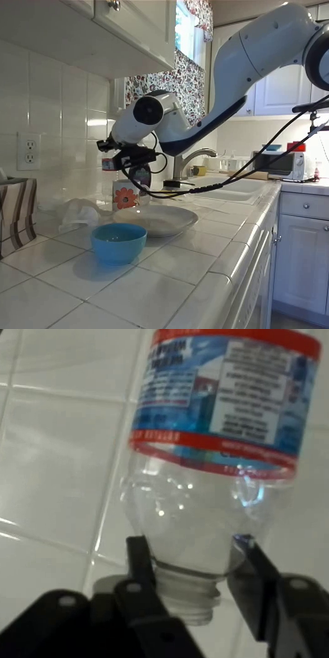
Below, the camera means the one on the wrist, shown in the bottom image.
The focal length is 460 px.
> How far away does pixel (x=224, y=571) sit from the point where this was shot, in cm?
About 15.5 cm from the camera.
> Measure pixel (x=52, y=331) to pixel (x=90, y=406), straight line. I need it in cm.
About 7.4 cm.
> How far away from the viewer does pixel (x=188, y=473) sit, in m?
I'd estimate 0.143 m.
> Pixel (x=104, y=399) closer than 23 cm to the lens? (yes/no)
No.
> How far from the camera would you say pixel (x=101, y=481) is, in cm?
Somewhere near 32.0 cm.
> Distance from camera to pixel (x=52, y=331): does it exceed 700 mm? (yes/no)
No.
